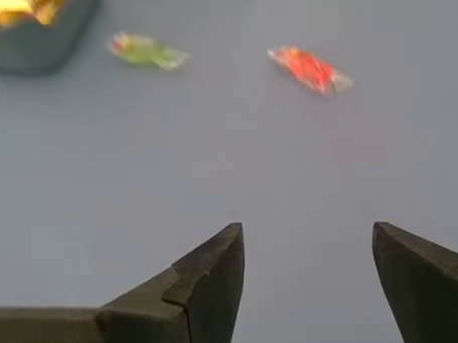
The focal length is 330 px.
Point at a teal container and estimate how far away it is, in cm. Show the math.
Location: (29, 47)
Edge pixels: (25, 20), (39, 74)
Apparent size = √((39 - 25)² + (74 - 20)²) = 56 px
Physical size ≈ 5.2 cm
Depth = focal length × physical size / apparent size = 330 × 5.2 / 56 = 30.6 cm
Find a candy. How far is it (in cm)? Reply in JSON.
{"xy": [310, 70], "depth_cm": 30.9}
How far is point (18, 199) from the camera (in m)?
0.259
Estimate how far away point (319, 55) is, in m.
0.325
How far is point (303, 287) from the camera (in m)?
0.229
